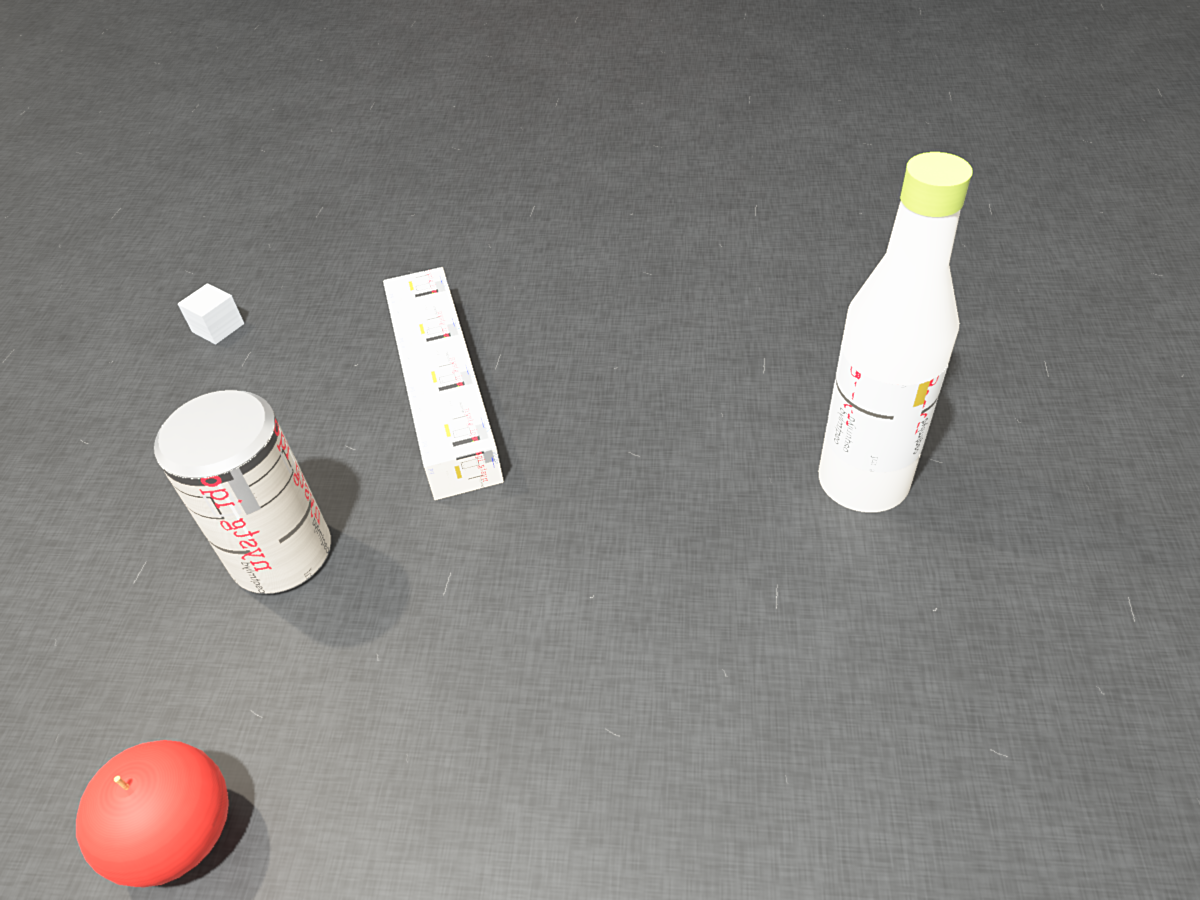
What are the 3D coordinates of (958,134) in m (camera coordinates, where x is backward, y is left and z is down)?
(-0.889, -0.351, -0.309)

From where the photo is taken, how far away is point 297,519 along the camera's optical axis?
54.6cm

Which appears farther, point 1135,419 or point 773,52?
point 773,52

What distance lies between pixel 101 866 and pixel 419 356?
1.212 ft

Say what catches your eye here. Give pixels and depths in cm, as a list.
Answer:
- can (244,489): 50.3 cm
- bottle (897,345): 48.8 cm

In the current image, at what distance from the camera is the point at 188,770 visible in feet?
1.460

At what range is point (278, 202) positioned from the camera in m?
0.880

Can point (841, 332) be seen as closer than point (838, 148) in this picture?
Yes

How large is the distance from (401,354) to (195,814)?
0.339 m

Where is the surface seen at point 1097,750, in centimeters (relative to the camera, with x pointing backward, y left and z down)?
(-47.9, -26.2, 15.8)

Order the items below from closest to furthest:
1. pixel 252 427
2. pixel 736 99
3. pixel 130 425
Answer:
1. pixel 252 427
2. pixel 130 425
3. pixel 736 99

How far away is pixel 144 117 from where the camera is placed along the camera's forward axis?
39.87 inches

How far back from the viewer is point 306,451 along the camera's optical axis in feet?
2.156

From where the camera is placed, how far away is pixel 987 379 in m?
0.665

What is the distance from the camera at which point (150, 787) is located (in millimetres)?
432

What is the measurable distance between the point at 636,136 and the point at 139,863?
75.7 centimetres

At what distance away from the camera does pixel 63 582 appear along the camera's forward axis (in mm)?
592

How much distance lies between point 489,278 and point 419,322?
0.112 meters
